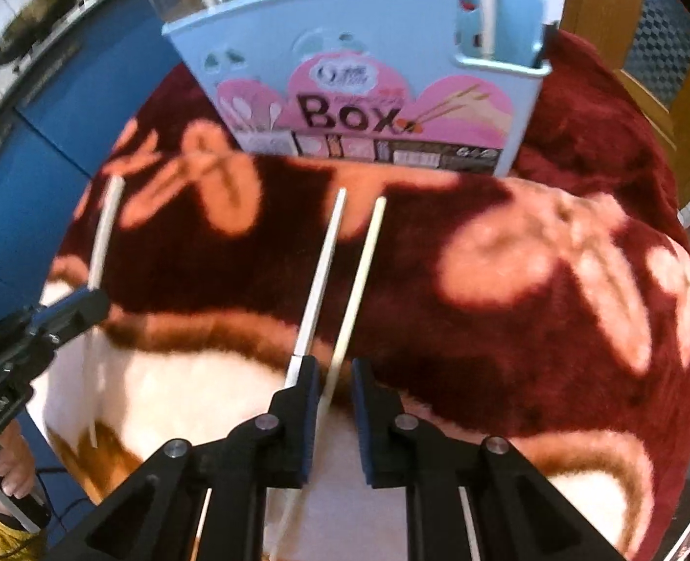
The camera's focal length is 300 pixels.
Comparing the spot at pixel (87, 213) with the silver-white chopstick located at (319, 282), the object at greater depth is the spot at pixel (87, 213).
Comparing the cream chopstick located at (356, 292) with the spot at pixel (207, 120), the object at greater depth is the spot at pixel (207, 120).
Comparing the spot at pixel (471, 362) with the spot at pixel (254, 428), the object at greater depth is the spot at pixel (471, 362).
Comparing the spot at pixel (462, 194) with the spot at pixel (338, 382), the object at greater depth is the spot at pixel (462, 194).
